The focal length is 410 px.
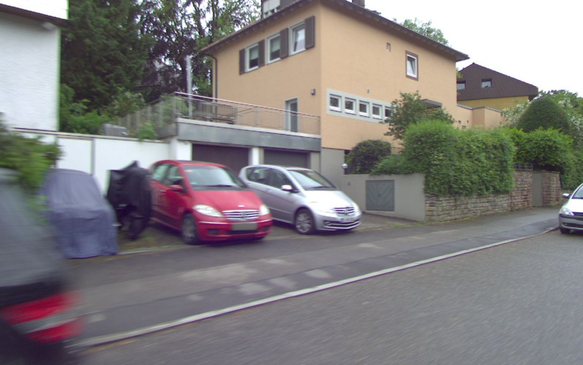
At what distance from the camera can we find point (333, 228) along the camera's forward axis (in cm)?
971

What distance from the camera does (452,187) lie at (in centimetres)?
1407

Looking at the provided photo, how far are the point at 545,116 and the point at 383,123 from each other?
415 inches

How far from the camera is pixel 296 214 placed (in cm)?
1010

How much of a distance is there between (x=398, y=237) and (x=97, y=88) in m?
20.2

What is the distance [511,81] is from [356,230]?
38786 millimetres

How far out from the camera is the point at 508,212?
1648 cm

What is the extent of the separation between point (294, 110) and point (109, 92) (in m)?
12.0

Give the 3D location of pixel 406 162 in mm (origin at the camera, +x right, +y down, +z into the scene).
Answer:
(3910, -646, 14056)

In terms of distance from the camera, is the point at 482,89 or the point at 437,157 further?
the point at 482,89

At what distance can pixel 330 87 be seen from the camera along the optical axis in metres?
17.5

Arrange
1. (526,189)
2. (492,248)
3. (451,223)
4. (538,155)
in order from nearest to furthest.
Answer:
(492,248), (451,223), (526,189), (538,155)

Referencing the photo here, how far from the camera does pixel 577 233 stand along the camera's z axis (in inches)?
442

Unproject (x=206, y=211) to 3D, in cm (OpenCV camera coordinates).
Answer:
(-162, 52, 769)

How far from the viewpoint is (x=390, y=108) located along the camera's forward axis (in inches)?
689

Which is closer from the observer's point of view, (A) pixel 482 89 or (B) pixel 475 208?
(B) pixel 475 208

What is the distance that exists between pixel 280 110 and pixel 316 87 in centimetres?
240

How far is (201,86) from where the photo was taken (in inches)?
1424

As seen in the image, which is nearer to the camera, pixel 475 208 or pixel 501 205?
pixel 475 208

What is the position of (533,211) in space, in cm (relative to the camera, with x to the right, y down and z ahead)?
(979, 111, 1701)

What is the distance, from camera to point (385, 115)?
20.1 metres

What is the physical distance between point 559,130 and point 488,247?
53.8 ft

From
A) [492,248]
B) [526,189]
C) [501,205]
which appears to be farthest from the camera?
[526,189]
